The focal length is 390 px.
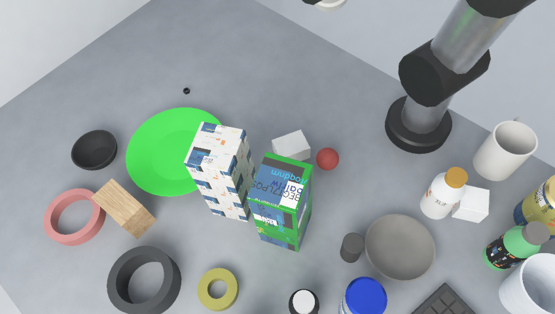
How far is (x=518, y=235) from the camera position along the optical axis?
0.546 metres

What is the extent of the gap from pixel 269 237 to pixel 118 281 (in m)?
0.250

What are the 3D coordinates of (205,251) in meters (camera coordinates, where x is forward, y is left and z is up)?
(0.677, 0.125, -0.163)

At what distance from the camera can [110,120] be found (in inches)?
32.58

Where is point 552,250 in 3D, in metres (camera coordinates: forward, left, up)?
(0.641, -0.450, -0.152)

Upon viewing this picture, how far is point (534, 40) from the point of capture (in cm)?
183.2

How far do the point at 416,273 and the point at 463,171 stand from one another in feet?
0.581

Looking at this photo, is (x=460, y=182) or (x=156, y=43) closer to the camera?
(x=460, y=182)

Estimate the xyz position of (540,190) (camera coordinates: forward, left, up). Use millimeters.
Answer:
(595, -399, -51)

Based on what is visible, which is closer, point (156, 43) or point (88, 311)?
point (88, 311)

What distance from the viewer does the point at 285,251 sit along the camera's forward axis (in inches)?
26.30

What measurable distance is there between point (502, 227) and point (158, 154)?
639 millimetres

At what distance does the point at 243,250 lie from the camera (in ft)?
2.208

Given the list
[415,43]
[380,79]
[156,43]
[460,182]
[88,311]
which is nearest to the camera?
[460,182]

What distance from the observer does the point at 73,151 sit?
75.6 centimetres

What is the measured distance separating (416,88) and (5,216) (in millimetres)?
770

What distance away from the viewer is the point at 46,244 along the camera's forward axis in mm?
701

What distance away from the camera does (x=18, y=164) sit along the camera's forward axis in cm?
78.9

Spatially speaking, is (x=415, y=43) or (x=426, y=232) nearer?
(x=426, y=232)

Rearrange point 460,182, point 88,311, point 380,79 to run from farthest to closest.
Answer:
1. point 380,79
2. point 88,311
3. point 460,182

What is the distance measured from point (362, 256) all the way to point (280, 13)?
65.16 inches

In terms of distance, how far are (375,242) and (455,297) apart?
0.142 meters

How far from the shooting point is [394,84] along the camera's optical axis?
2.711ft
